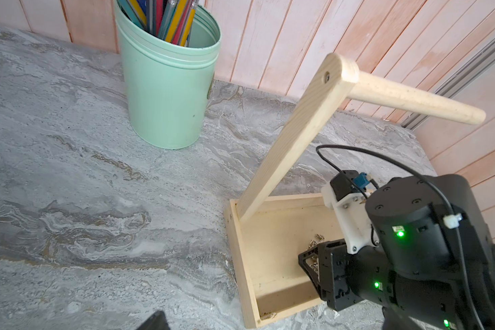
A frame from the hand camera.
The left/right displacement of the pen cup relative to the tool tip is 11.6 cm to the left.
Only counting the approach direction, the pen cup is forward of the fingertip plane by 21.1 cm.
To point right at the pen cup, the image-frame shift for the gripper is up.
